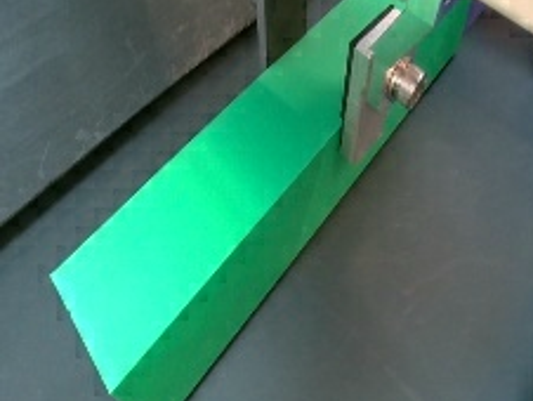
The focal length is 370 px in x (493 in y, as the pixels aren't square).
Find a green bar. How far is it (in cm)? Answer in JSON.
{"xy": [163, 286], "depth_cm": 10.2}
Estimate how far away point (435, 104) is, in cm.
19.2
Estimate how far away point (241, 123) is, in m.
0.130
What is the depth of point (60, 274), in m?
0.103
